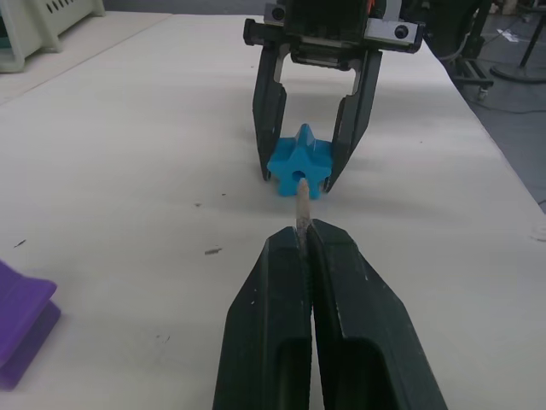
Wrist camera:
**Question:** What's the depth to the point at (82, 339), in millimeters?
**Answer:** Its depth is about 123 mm.

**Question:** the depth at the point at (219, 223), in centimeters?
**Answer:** 17 cm or so.

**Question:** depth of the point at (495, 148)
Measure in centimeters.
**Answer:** That's 23 cm.

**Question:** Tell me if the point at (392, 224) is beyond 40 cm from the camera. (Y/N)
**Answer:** N.

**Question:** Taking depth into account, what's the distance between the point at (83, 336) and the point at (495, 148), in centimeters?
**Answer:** My estimate is 27 cm.

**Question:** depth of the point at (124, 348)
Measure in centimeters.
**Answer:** About 12 cm.

